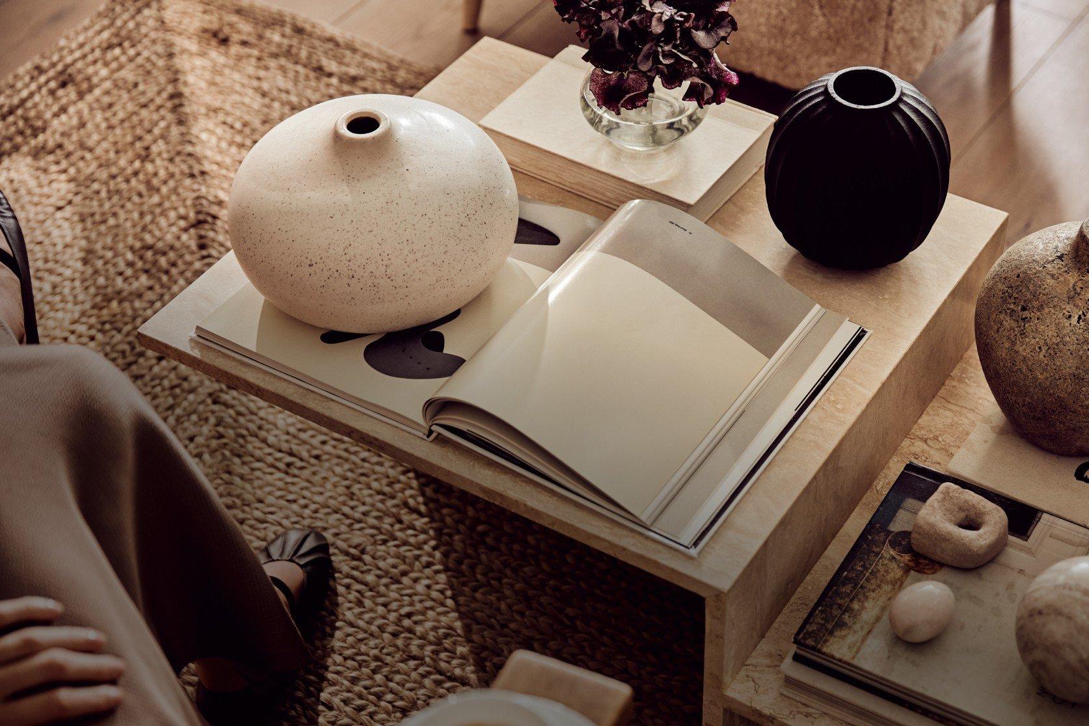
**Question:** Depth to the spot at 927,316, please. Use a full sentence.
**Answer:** The estimated depth of the spot at 927,316 from the camera is 157 cm.

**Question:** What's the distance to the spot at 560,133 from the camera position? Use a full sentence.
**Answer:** Seen from the camera, the spot at 560,133 lies at a depth of 173 cm.

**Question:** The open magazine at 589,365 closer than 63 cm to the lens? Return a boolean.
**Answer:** false

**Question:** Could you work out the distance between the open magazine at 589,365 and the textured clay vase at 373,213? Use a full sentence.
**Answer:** The Euclidean distance from the open magazine at 589,365 to the textured clay vase at 373,213 measures 22 cm.

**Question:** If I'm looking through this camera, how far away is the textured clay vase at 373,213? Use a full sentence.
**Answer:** The z-distance from the camera to the textured clay vase at 373,213 is 144 cm.

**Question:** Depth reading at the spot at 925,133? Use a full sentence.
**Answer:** The z-distance from the camera to the spot at 925,133 is 151 cm.

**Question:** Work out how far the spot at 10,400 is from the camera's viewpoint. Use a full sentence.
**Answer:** From where the picture was taken, the spot at 10,400 is about 137 cm away.

